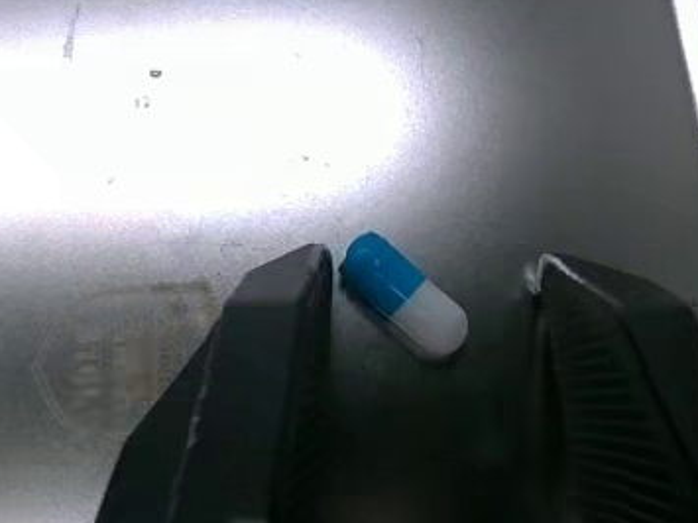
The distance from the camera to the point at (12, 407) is 9.4 cm.
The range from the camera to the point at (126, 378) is 9.5 cm.
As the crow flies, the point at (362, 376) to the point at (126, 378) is 2.9 cm.
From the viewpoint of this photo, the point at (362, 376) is 10.0 cm away.
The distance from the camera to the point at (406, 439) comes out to 9.7 cm.
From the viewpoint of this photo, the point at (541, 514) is 9.5 cm away.
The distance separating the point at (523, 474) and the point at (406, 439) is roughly 1.5 cm.
